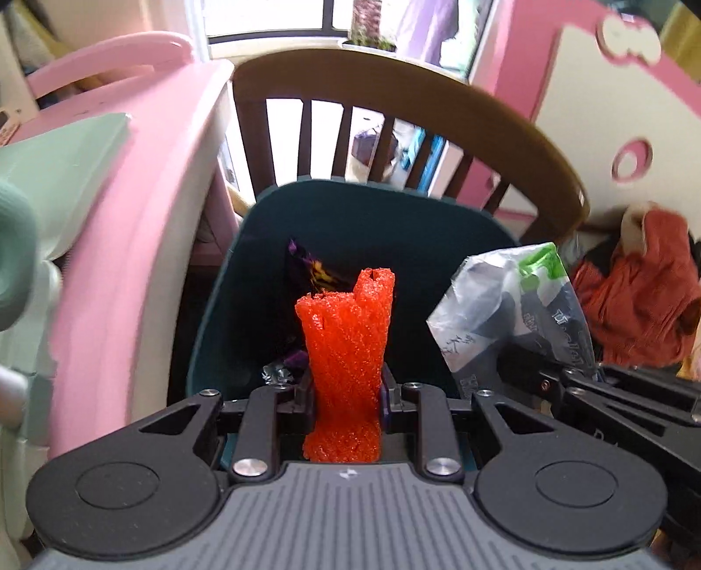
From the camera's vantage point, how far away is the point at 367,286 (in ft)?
0.366

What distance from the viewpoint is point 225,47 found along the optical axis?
1.571m

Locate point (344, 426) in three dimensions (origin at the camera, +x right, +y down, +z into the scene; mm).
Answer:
(0, 48, 113)

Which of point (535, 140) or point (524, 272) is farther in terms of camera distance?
point (535, 140)

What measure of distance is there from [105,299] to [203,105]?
23.6 cm

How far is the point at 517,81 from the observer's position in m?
0.336

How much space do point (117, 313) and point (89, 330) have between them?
25mm

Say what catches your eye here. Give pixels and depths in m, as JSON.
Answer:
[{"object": "open bin", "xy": [351, 209], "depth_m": 0.274}, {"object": "pink desk", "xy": [145, 184], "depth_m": 0.230}]

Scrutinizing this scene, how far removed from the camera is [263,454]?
6.5 centimetres

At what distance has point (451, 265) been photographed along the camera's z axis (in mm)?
296

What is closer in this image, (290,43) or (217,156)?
(217,156)

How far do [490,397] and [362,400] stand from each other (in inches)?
1.73

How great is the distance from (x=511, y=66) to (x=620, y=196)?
365mm

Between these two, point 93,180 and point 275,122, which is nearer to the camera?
point 93,180

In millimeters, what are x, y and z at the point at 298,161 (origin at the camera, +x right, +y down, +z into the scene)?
(-68, -190, 447)

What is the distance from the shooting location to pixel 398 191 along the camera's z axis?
0.259m

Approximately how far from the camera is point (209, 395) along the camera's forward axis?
92mm

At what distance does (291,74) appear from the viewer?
1.088 ft
